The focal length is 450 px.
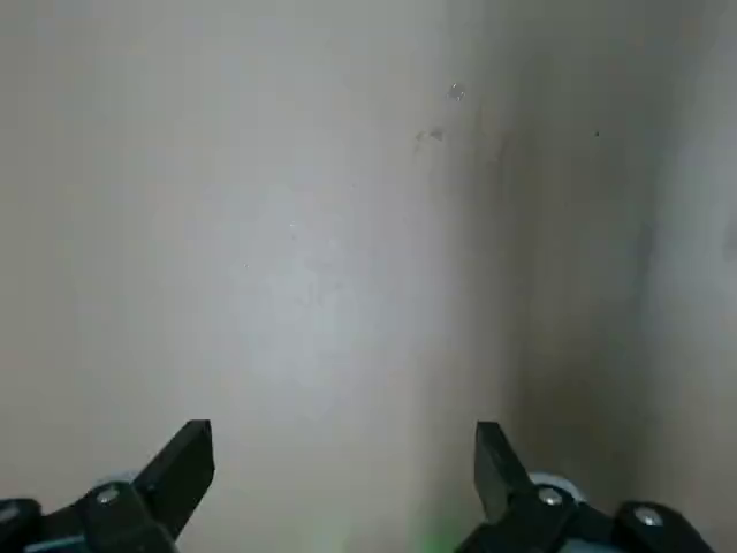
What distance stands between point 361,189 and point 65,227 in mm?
397

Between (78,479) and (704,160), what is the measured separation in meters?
0.974

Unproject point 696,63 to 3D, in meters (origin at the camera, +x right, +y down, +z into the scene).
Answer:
(0.374, -0.251, 0.509)

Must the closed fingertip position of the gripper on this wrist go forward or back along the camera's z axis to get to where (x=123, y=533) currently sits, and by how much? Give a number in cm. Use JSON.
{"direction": "back", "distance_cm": 7.6}

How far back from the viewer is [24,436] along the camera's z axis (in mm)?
666

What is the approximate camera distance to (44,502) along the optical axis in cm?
69.3

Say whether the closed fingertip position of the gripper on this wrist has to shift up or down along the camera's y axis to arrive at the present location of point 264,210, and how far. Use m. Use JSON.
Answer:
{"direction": "up", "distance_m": 0.144}

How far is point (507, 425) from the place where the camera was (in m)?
0.624

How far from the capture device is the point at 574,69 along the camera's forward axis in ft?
1.694

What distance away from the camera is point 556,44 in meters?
0.511

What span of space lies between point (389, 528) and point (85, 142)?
683 millimetres

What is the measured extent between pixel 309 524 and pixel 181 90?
2.085ft

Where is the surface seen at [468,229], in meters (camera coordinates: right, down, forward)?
(0.123, -0.067, 0.565)

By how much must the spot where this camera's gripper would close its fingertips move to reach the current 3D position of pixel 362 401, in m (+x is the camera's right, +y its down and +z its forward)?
(-0.003, 0.115, 0.470)

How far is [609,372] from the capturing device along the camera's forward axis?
59.9 cm

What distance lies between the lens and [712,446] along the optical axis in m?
0.616

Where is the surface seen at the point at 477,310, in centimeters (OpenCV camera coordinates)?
(14.0, 3.6, 58.8)

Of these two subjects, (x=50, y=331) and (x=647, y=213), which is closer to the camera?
(x=647, y=213)

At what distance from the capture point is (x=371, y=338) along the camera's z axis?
1.982 ft

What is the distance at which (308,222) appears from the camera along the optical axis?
1.878ft

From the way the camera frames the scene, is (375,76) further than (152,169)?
No

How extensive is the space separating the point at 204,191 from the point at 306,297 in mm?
188

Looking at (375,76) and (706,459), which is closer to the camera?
(375,76)

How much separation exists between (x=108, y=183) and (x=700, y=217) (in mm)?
748

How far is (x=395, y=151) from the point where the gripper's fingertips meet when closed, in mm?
446
